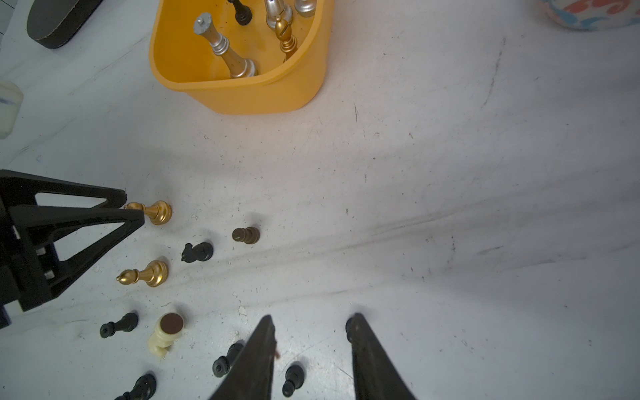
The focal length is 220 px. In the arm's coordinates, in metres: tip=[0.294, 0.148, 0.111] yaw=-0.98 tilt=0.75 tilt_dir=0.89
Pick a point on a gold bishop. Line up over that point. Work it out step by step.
Gold bishop: pixel (145, 275)
Going straight down, the gripper lands at: (342, 294)
Gap right in the image ≈ -0.191 m
Gap up in the image ≈ 0.011 m
Image right, in the arm's axes = (cos(yaw), sin(yaw)) = (cos(-0.98), sin(-0.98)) = (0.557, -0.830)
Image up, in the arm's axes = (-sin(yaw), cos(yaw)) = (0.830, 0.557)
Move = gap right × image right + gap up × image up = -0.191 × (0.557, -0.830) + 0.011 × (0.830, 0.557) = (-0.097, 0.165) m
Target = tip + move = (0.294, 0.148) + (-0.097, 0.165) = (0.197, 0.313) m
Length of the move = √((-0.097)² + 0.165²) = 0.191 m
Lined up before the move (within 0.02 m)? 0.191 ≥ 0.02, so no
